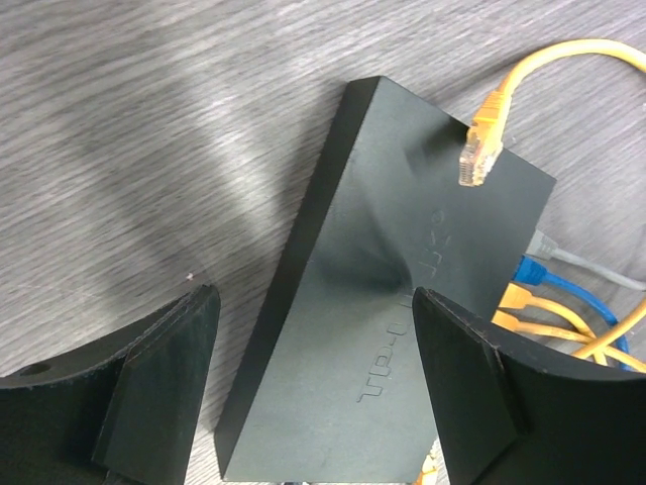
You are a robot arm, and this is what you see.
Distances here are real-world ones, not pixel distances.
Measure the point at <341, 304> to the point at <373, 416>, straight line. 5.8 centimeters
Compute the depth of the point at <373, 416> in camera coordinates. 17.0 centimeters
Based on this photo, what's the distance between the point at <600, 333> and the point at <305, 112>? 24.9 centimeters
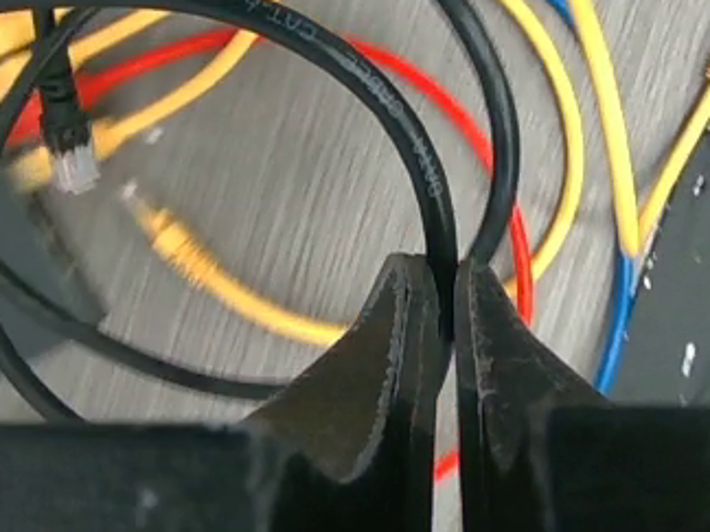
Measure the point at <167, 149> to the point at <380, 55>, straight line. 8.2 centimeters
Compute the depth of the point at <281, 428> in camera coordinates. 7.9 centimeters
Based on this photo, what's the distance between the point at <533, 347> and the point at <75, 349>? 25.7 centimeters
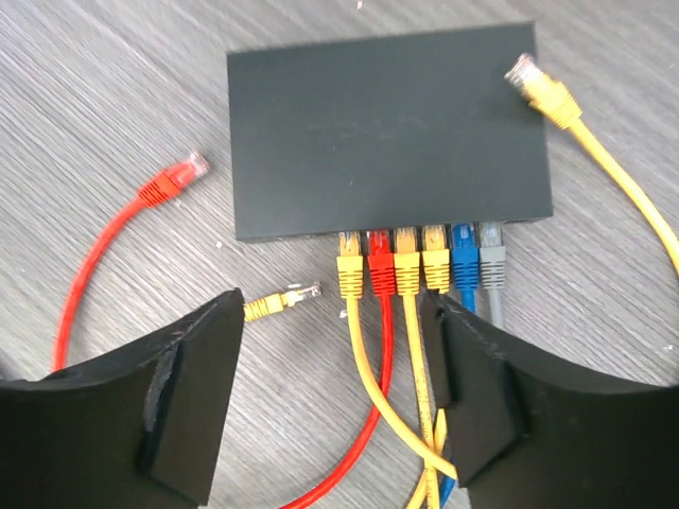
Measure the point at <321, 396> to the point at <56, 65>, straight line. 25.0 centimeters
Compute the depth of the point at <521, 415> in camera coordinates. 7.5 centimeters
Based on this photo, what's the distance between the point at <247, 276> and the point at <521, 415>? 18.0 centimeters
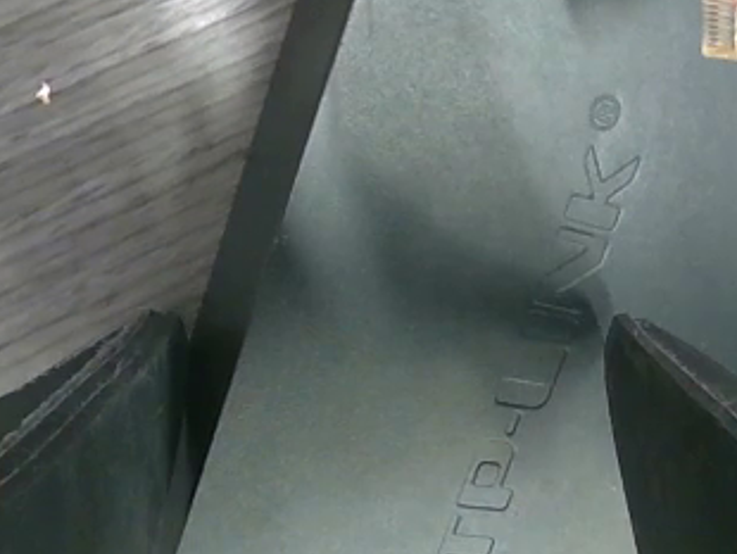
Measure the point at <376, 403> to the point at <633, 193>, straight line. 5.2 centimeters
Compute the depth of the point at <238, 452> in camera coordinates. 13.9 centimeters
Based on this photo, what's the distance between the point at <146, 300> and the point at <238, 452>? 3.0 centimeters
